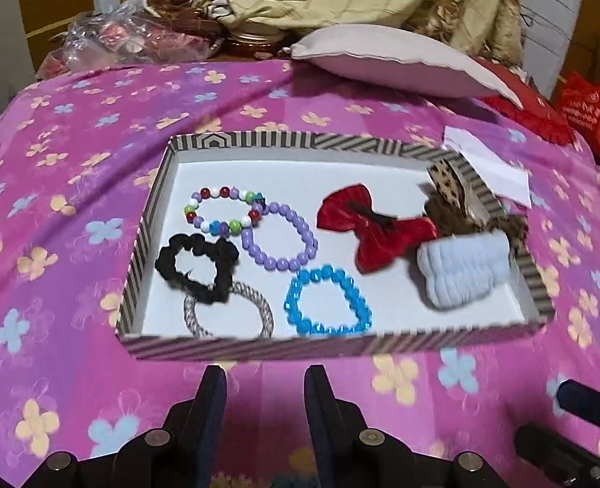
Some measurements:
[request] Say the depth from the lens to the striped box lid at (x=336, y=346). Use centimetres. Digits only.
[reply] 19.2
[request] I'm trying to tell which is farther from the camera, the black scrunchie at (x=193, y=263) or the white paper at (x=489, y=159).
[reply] white paper
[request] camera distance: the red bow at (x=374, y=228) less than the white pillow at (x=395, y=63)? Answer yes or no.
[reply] Yes.
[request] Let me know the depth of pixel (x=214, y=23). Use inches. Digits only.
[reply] 27.3
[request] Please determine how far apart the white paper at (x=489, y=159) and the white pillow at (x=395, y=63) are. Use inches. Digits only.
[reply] 8.0
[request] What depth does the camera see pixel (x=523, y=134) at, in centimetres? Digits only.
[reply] 49.7
